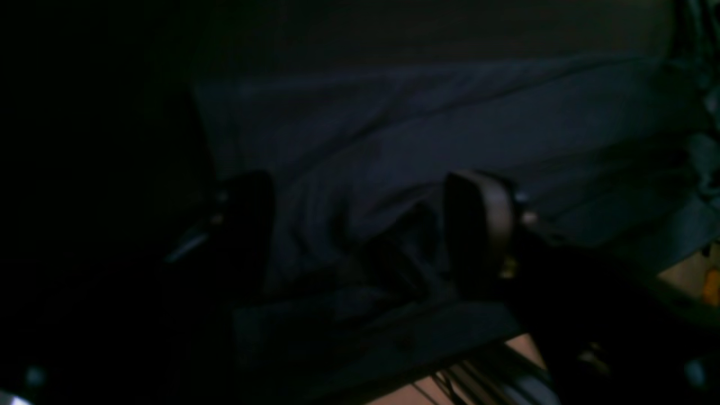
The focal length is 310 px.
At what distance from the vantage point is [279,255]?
0.183 m

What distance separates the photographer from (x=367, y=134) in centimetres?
20.0

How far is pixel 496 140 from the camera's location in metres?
0.238

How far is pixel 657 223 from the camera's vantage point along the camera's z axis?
320 mm

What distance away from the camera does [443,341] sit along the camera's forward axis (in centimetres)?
23.2

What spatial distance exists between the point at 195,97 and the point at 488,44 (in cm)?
20.1

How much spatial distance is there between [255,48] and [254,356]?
184 millimetres

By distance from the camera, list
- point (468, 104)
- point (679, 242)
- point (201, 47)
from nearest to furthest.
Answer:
point (201, 47) < point (468, 104) < point (679, 242)

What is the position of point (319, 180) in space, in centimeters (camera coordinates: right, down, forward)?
(-2.9, -1.6, 19.0)

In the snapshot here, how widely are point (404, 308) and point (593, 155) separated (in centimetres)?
22.1

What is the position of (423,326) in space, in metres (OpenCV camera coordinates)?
(0.042, 0.089, 0.225)

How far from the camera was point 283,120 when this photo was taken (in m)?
0.182

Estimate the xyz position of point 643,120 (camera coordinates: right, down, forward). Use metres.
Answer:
(0.270, -0.084, 0.293)

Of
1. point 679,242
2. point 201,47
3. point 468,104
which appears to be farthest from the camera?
point 679,242

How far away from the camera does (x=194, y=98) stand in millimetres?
167

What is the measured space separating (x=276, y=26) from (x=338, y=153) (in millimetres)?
81

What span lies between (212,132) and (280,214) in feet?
0.196

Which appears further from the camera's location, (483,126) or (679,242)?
(679,242)

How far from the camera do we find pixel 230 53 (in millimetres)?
171

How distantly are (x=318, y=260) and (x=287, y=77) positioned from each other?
0.111 meters

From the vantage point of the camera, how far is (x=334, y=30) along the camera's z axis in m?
0.187

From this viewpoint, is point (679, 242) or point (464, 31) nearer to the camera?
point (464, 31)

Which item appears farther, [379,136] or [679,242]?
[679,242]
